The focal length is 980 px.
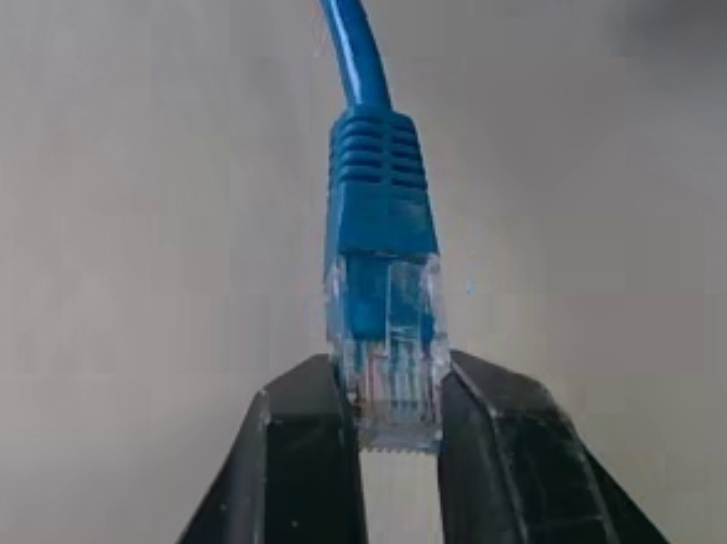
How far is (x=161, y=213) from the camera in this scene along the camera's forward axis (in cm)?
13.6

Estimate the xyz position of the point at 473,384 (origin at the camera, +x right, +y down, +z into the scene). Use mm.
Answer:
(9, 10, 85)

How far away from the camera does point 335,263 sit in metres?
0.10

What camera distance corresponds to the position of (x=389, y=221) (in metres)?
0.10

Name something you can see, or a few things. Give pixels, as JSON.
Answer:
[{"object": "blue cable", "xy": [382, 208]}]

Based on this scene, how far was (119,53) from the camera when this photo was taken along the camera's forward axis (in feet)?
0.49

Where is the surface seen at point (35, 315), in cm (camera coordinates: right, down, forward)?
(-4.3, 0.6, 12.6)

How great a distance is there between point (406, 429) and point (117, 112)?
0.08 metres

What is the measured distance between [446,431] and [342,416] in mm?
14

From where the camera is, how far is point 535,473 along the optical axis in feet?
0.24

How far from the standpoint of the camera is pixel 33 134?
14.2 centimetres

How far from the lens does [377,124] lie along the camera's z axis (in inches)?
4.41

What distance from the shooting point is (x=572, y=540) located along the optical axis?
0.07m

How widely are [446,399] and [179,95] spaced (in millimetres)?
77

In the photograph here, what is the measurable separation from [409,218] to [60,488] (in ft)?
0.17
